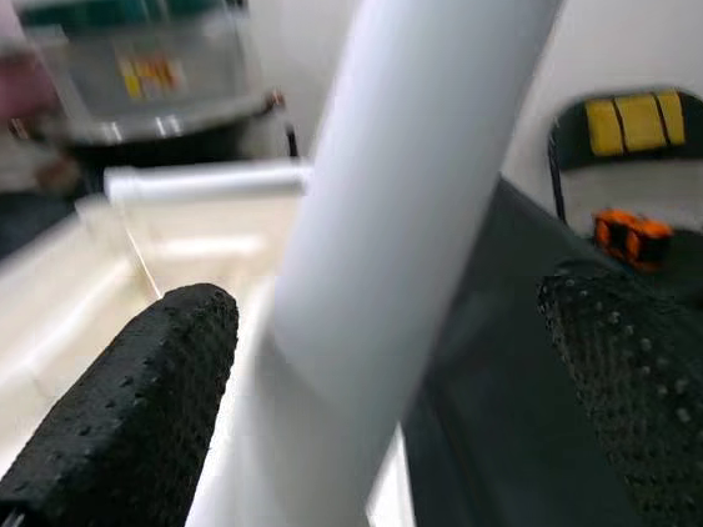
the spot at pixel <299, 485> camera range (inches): 4
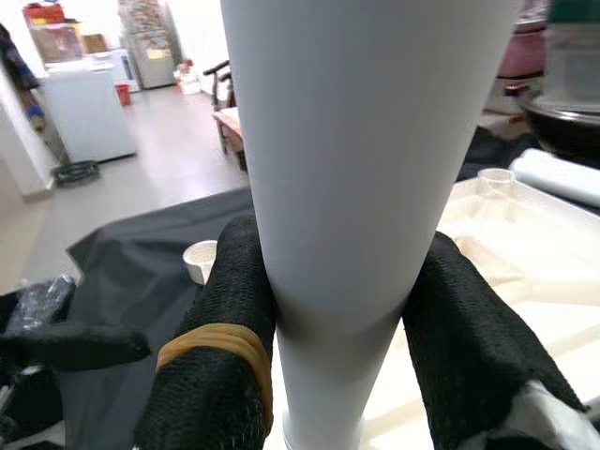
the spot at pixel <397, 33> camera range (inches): 2
